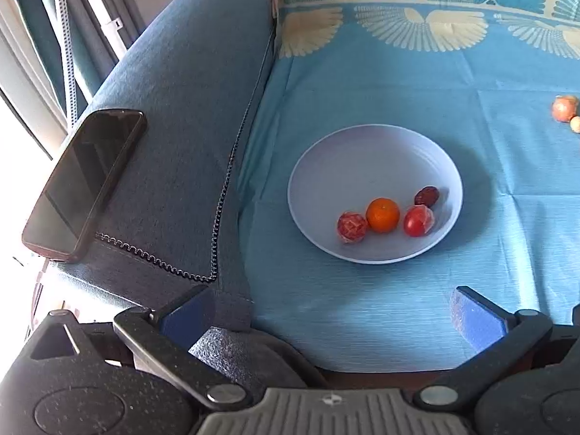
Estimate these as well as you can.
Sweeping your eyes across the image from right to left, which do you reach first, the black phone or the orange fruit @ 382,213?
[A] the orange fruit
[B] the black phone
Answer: [A]
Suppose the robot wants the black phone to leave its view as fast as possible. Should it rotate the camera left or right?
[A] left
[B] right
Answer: [B]
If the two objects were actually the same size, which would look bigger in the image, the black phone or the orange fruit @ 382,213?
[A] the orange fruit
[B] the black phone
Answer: [B]
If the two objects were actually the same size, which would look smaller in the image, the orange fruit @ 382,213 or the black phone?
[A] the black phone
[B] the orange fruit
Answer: [B]
